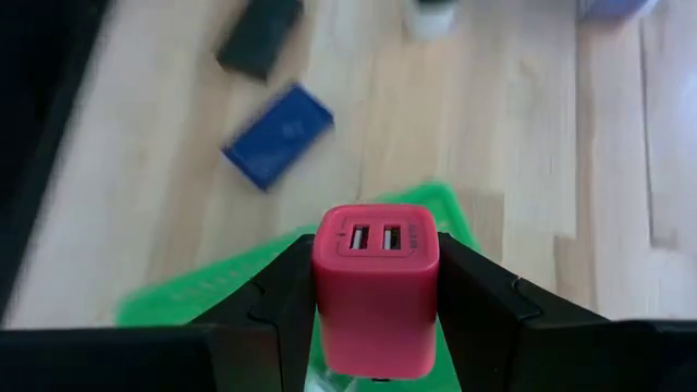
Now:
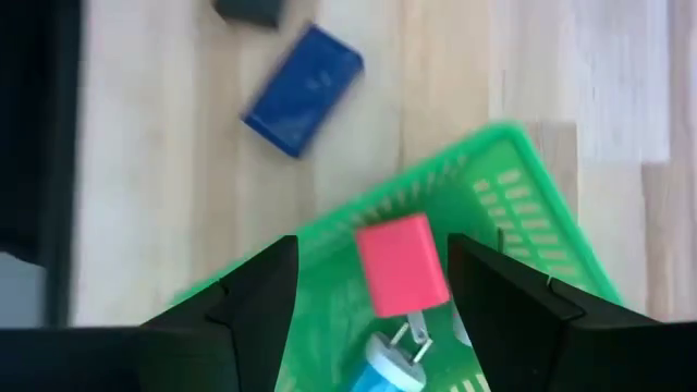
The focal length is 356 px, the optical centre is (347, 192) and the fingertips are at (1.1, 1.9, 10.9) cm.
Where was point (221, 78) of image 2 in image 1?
[210, 115]
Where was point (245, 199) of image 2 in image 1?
[212, 218]
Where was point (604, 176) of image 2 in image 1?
[524, 242]
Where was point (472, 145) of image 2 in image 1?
[410, 198]
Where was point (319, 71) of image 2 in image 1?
[296, 121]
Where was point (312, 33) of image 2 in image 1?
[294, 90]
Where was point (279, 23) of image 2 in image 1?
[268, 77]
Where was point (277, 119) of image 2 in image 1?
[253, 154]
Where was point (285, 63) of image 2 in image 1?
[269, 111]
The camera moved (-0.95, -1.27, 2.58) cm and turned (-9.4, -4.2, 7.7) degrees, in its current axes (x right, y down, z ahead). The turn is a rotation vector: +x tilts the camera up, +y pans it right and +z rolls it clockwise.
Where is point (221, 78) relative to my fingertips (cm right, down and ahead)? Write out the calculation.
In image 1: (210, 115)
Lens distortion: small
With the camera's turn undone = (210, 115) rotated by (9.4, 4.2, -7.7) degrees = (221, 72)
Shift in y = 72 - 78 = -6 px, too small to triangulate
Depth by eye ~ 21.0 cm
Right of the camera = (x - centre x) * depth / focal length = (221 - 347) * 21.0 / 356 = -7.4 cm
Down from the camera = (y - centre y) * depth / focal length = (78 - 192) * 21.0 / 356 = -6.7 cm
Offset = (right, down, depth) - fingertips = (-7.4, -6.7, 21.0) - (1.1, 1.9, 10.9) = (-8.5, -8.6, 10.1) cm
Between the fingers? no
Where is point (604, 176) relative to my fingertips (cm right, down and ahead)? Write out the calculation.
In image 1: (524, 242)
Lens distortion: small
With the camera's turn undone = (524, 242) rotated by (9.4, 4.2, -7.7) degrees = (558, 157)
Shift in x = 558 - 604 = -46 px
Pixels from centre = 558 - 347 = 211 px
Depth = (focal length * move right - pixels from centre * move ahead) / shift = (356 * (-0.95) - 211 * 2.58) / (-46) = (-338.2 - 544.38) / (-46) = -882.58 / (-46) = 19.2 cm
Right of the camera ~ 14.1 cm
Down from the camera ~ -0.8 cm
Offset = (right, down, depth) - fingertips = (14.1, -0.8, 19.2) - (1.1, 1.9, 10.9) = (13.0, -2.7, 8.3) cm
Between the fingers? no
